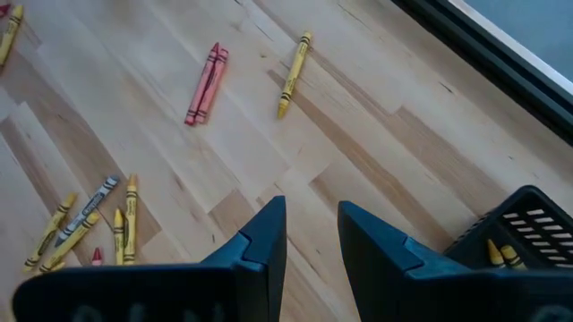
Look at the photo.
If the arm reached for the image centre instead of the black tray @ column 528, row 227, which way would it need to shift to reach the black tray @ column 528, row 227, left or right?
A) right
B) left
A
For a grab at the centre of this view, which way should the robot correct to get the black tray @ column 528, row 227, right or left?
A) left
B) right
B
